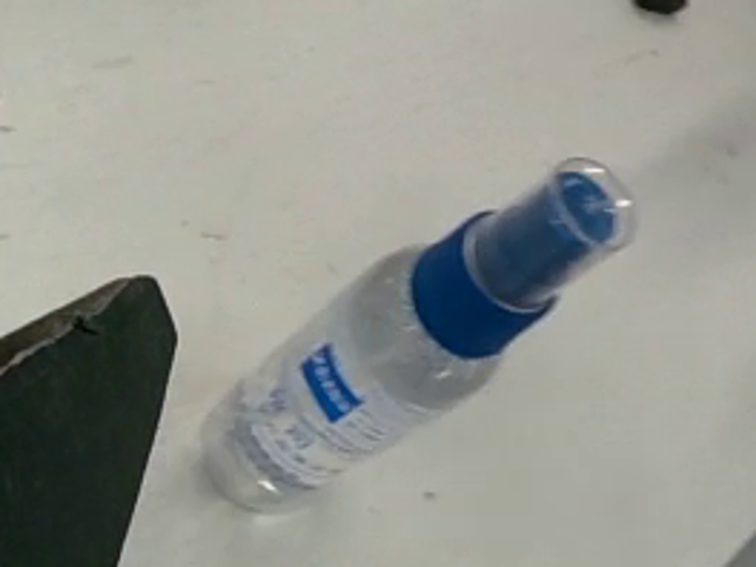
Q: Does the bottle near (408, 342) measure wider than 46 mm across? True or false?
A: False
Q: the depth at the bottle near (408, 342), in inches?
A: 7.9 in, roughly.
